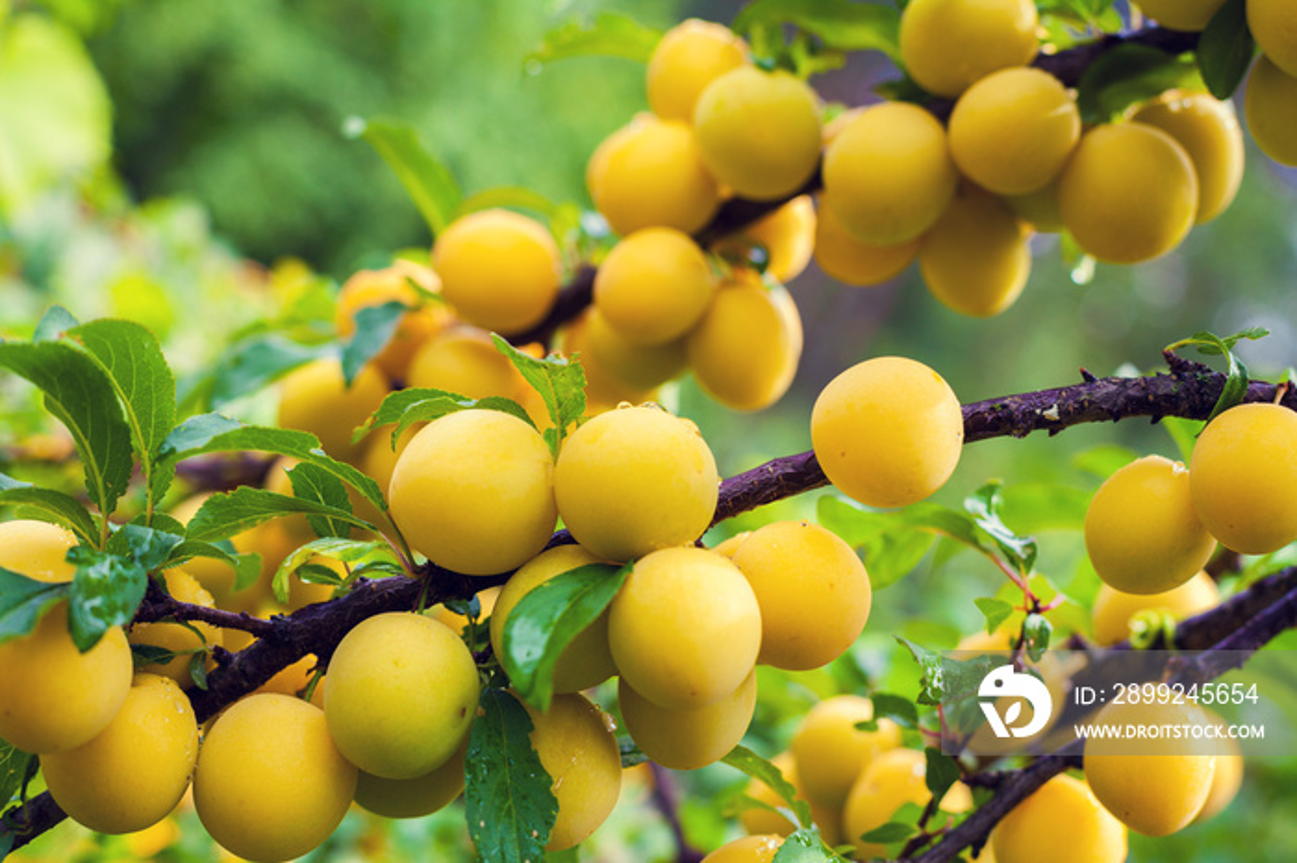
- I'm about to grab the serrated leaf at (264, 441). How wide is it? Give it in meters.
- Approx. 0.021 meters.
